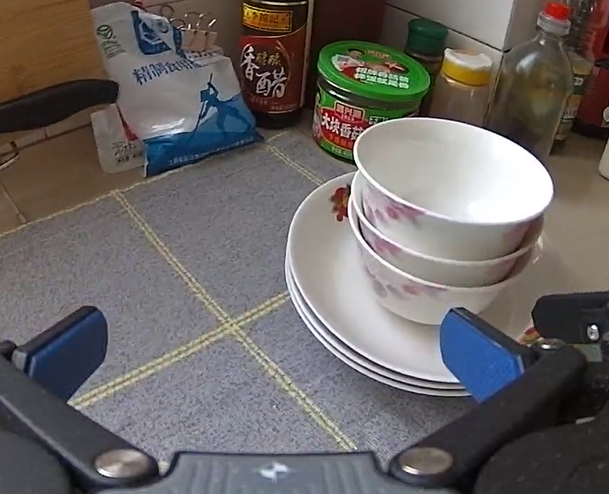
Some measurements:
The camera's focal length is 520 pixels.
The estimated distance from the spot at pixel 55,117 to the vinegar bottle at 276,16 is 20.6 cm.
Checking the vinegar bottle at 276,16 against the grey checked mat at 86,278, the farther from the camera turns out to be the vinegar bottle.
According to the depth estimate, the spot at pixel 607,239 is 41.8 cm from the camera.
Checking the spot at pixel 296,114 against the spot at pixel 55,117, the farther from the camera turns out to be the spot at pixel 296,114.
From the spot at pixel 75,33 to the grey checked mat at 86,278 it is 19.8 cm.
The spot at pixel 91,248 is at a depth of 34.6 cm.
